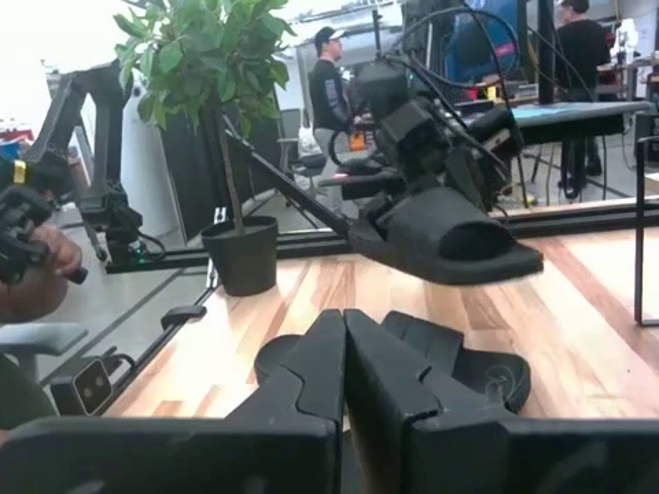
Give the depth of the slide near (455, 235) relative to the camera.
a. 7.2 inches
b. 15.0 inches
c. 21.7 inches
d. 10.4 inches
b
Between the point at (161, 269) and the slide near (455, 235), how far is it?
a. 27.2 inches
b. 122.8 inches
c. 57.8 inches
a
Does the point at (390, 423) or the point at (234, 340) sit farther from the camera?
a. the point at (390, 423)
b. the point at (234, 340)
b
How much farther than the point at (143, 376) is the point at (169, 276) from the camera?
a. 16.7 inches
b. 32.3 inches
a
